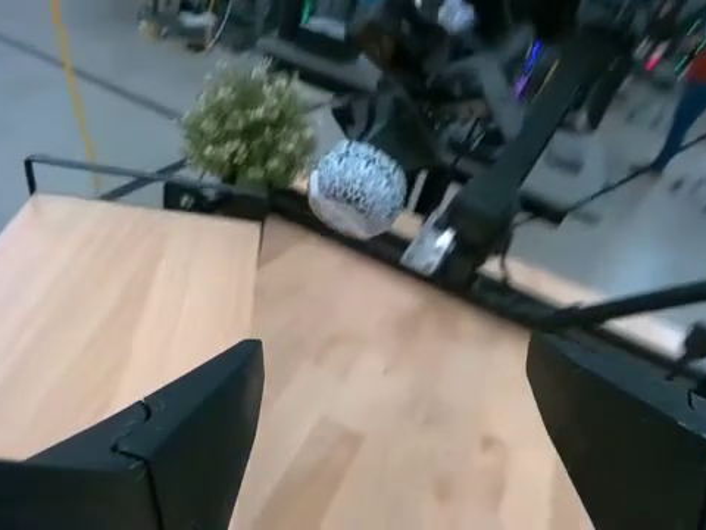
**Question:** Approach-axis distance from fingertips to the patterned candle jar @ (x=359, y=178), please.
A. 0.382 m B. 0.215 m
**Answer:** B. 0.215 m

